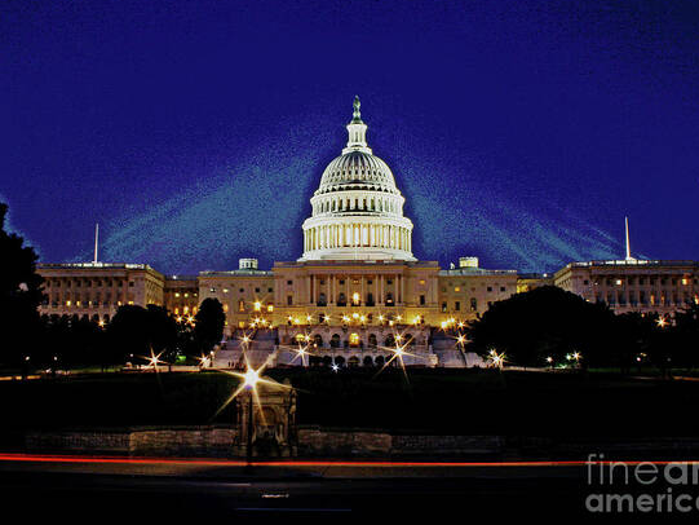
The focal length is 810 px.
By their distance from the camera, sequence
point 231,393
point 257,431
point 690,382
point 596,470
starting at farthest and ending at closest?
1. point 690,382
2. point 231,393
3. point 257,431
4. point 596,470

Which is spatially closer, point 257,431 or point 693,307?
point 257,431

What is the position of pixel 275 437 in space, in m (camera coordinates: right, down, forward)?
(-2.63, 6.25, 29.04)

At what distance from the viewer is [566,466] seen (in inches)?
1002

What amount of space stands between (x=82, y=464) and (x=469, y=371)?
175 feet

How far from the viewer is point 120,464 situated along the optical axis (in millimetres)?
25690

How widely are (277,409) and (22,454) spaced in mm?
9151

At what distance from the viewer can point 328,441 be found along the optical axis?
30.8m

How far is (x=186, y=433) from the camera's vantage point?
31562mm

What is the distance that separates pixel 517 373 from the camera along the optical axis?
6696 cm

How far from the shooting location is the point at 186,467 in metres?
25.3

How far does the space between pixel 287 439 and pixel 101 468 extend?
6.94 metres

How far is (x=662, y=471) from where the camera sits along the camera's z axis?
24.1 m

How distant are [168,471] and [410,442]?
9.50 m

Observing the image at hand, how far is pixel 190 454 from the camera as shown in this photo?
31.4 metres

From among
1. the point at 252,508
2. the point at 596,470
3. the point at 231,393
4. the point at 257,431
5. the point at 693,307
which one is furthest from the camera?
the point at 693,307

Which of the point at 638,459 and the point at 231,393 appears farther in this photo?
the point at 231,393

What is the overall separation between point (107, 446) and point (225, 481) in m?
8.98

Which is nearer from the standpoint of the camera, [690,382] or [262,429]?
[262,429]

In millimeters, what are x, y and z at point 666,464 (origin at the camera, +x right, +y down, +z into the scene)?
(9772, 6242, 25007)

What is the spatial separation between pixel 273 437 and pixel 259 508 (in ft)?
34.8

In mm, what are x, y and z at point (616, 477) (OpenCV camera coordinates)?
(7524, 6051, 22805)

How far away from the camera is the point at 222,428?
104 feet
